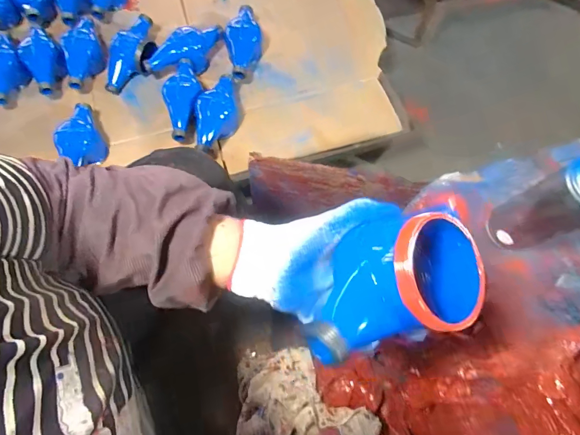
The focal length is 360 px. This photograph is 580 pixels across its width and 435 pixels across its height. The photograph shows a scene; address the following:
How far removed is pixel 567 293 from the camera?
440 millimetres

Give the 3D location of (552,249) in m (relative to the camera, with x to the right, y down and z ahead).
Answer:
(0.348, 0.042, 0.516)

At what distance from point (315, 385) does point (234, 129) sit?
519mm

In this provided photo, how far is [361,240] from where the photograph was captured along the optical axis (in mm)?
286

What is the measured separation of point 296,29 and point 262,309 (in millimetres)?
660

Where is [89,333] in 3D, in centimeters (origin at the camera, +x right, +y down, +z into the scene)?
(-14.5, 8.4, 25.5)

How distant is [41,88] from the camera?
731 millimetres

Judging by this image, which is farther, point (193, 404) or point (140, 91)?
point (140, 91)

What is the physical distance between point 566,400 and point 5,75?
109.7 centimetres

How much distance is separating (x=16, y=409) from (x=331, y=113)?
71.7 centimetres

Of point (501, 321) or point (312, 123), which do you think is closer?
point (501, 321)

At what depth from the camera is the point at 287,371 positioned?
681 mm

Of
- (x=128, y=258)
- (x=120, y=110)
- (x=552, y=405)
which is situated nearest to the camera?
(x=128, y=258)

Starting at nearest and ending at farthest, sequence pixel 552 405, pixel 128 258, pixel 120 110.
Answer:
1. pixel 128 258
2. pixel 552 405
3. pixel 120 110

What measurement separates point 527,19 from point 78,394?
1.349 m

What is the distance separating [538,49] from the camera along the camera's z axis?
111.7 centimetres

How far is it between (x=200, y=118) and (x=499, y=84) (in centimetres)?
95.4

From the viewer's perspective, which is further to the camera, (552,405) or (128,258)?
(552,405)

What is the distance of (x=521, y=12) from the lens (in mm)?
1053

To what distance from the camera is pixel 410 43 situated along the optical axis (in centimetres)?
104.6

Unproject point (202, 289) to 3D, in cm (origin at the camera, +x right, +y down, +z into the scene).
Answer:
(-7.4, 6.0, 30.3)

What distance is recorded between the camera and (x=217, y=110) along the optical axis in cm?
67.8

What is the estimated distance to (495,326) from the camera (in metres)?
0.430
